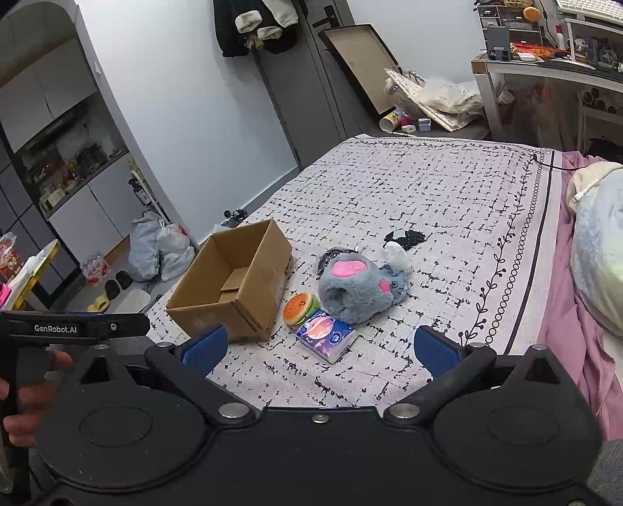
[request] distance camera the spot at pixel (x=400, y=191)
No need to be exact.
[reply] 0.60 m
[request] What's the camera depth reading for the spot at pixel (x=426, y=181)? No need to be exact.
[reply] 0.60 m
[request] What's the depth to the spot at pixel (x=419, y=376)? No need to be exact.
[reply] 0.30 m
